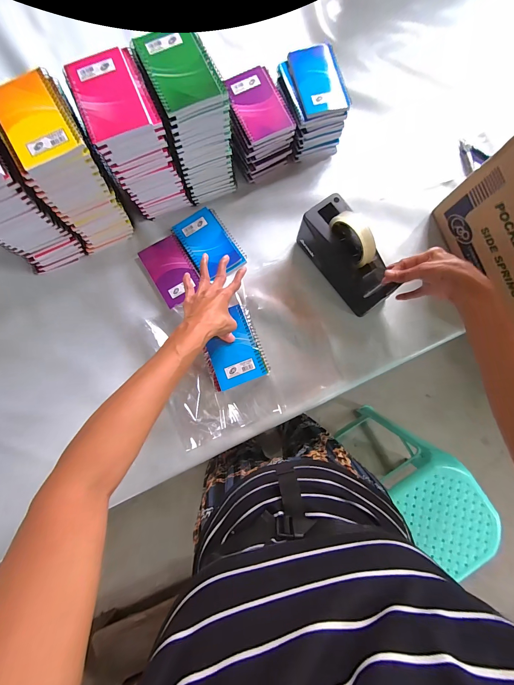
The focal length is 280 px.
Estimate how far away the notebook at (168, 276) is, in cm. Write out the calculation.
Endpoints: (147, 247), (181, 304)
True size ≈ 13.0 cm
Apparent size = √((181 - 147)² + (304 - 247)²) = 66 px
Depth = focal length · true size / apparent size = 280 · 13.0 / 66 = 55.2 cm
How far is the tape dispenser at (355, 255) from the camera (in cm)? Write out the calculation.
Endpoints: (311, 207), (386, 299)
True size ≈ 21.0 cm
Apparent size = √((386 - 311)² + (299 - 207)²) = 119 px
Depth = focal length · true size / apparent size = 280 · 21.0 / 119 = 49.4 cm
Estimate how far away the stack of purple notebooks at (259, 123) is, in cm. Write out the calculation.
Endpoints: (236, 75), (276, 166)
True size ≈ 19.1 cm
Apparent size = √((276 - 236)² + (166 - 75)²) = 99 px
Depth = focal length · true size / apparent size = 280 · 19.1 / 99 = 54.0 cm
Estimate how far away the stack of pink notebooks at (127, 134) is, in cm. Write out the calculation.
Endpoints: (95, 54), (160, 216)
True size ≈ 29.8 cm
Apparent size = √((160 - 95)² + (216 - 54)²) = 175 px
Depth = focal length · true size / apparent size = 280 · 29.8 / 175 = 47.7 cm
